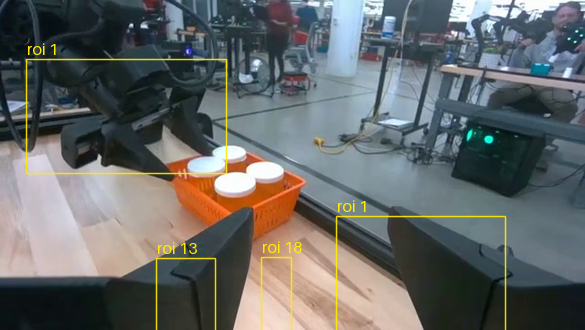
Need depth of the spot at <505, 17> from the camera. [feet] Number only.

7.9

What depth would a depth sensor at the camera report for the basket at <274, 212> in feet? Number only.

1.1

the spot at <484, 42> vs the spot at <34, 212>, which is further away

spot at <484, 42>

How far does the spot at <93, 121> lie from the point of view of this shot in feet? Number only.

1.0

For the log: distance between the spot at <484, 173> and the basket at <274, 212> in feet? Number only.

8.2

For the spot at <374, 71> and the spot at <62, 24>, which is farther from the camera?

spot at <374, 71>

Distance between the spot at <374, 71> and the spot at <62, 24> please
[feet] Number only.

18.1

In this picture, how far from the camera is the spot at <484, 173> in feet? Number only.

7.6

